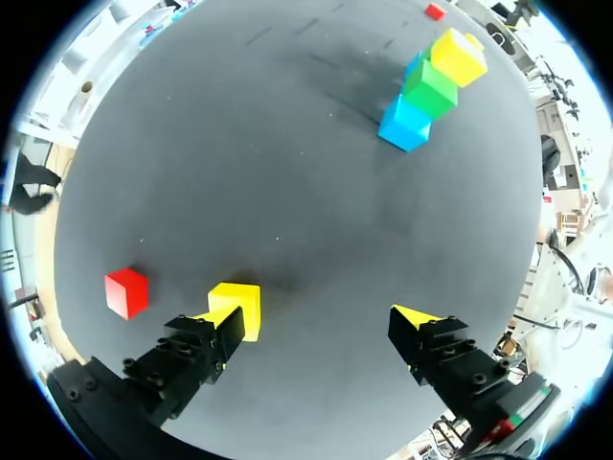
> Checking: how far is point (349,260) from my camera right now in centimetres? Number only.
14.5
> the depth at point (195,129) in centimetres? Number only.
12.3
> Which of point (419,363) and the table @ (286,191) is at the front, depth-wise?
point (419,363)
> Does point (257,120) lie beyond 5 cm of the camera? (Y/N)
Y
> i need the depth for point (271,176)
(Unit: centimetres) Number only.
13.4
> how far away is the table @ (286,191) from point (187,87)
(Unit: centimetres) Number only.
14.2
